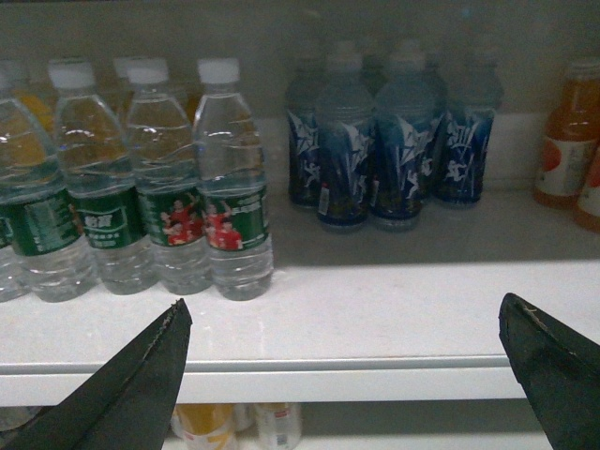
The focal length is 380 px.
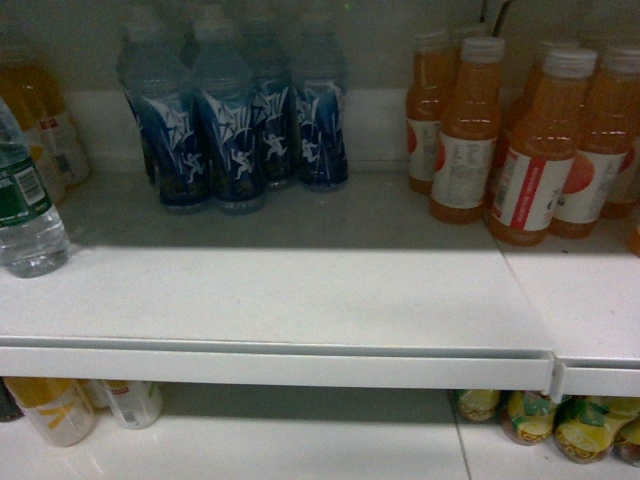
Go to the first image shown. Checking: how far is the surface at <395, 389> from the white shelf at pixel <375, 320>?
About 6.4 cm.
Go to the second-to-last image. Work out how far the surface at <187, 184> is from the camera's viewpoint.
About 33.9 cm.
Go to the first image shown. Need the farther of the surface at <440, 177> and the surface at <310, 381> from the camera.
The surface at <440, 177>.
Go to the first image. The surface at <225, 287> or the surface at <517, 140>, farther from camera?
The surface at <517, 140>.
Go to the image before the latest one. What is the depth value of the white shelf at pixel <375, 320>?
About 35.4 cm.
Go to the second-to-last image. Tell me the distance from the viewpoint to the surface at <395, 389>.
About 31.4 cm.
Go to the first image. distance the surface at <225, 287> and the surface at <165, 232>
About 7.8 cm.
